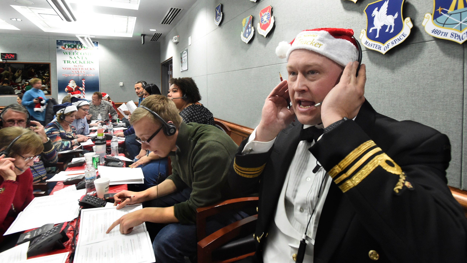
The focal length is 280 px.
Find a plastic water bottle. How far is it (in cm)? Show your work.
Position in the image: (90, 178)
Endpoints: (89, 161), (90, 194)
Apparent span = sqrt((90 - 89)^2 + (194 - 161)^2) = 33 px
Real span ≈ 18.8 cm
Distance = focal length * real span / apparent span = 280 * 18.8 / 33 = 159.5 cm
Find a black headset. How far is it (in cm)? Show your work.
Position in the image: (359, 55)
Endpoints: (354, 36), (358, 75)
Apparent span = sqrt((358 - 354)^2 + (75 - 36)^2) = 39 px
Real span ≈ 13.7 cm
Distance = focal length * real span / apparent span = 280 * 13.7 / 39 = 98.4 cm
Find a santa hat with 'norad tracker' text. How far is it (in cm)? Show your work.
Position in the image: (324, 44)
Endpoints: (279, 43), (357, 45)
Apparent span = sqrt((357 - 279)^2 + (45 - 43)^2) = 78 px
Real span ≈ 26.8 cm
Distance = focal length * real span / apparent span = 280 * 26.8 / 78 = 96.2 cm
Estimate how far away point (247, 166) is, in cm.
117.5
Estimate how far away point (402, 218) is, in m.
0.744
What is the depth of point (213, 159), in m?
1.483
